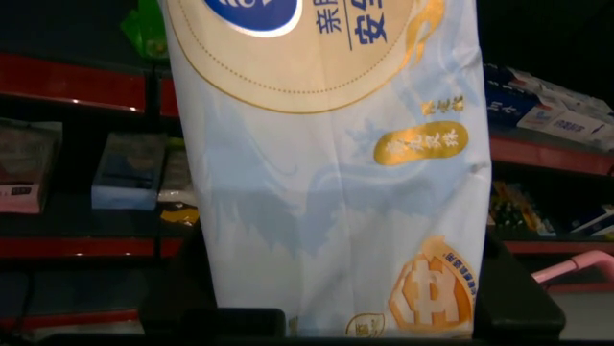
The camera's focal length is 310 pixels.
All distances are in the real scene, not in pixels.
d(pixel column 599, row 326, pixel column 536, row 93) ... 169 centimetres
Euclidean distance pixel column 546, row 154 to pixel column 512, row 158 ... 9 centimetres
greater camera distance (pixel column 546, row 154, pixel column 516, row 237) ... pixel column 516, row 237
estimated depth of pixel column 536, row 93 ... 55 centimetres
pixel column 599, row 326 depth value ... 154 centimetres
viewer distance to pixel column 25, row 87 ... 32 centimetres
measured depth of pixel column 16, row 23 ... 33 centimetres
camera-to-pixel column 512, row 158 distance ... 55 centimetres
